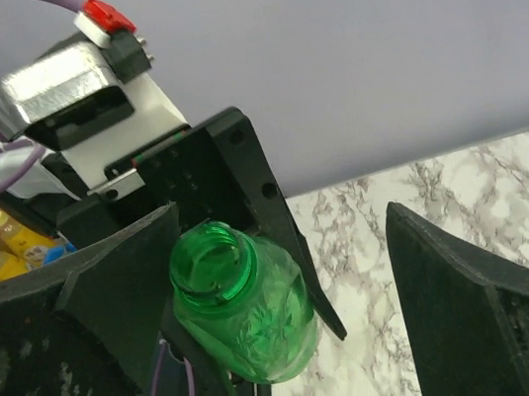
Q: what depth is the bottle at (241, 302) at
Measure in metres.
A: Around 0.128 metres.
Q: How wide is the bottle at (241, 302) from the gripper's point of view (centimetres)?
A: Around 5.0 centimetres.
